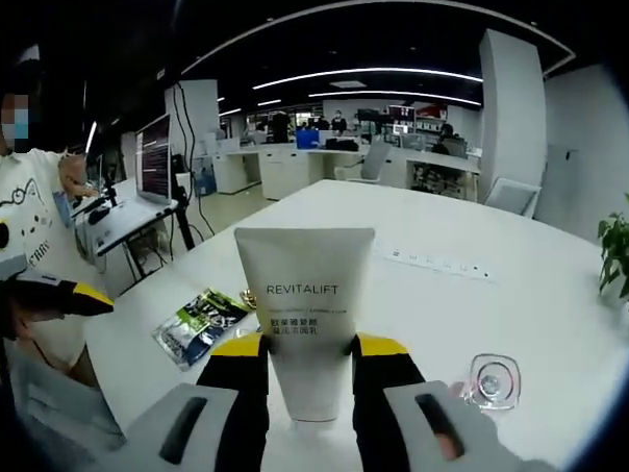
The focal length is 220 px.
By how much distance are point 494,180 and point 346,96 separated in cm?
481.6

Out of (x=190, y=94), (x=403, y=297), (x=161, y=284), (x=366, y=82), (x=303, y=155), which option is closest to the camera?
(x=403, y=297)

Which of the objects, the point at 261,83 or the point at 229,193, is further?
the point at 261,83

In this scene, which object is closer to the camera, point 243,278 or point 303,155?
point 243,278

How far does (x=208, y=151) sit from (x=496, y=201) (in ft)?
13.71

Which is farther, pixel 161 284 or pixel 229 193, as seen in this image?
pixel 229 193

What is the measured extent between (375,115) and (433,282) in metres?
5.76

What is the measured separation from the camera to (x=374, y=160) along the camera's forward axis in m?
1.99

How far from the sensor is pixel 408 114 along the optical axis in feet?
13.82

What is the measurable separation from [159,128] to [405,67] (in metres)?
5.03

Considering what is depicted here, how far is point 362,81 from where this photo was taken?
4.92m

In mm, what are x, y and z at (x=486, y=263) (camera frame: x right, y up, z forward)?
(428, -65, 420)

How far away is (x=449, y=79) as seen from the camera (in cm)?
368.7

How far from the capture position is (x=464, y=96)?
4.08m

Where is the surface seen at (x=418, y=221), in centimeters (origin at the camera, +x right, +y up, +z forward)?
(32.7, 4.7, 64.2)

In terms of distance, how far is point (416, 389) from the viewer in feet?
0.17

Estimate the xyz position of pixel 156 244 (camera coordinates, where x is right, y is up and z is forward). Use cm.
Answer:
(-176.4, -8.6, 200.8)

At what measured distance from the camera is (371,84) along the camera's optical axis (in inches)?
194.67

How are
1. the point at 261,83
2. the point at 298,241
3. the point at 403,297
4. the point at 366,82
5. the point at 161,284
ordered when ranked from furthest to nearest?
the point at 366,82 > the point at 261,83 > the point at 161,284 > the point at 403,297 > the point at 298,241

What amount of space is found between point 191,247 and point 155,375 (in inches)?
22.97

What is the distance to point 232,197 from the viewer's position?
3.47 metres

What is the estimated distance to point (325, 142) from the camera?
2643mm

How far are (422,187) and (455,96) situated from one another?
3.86m
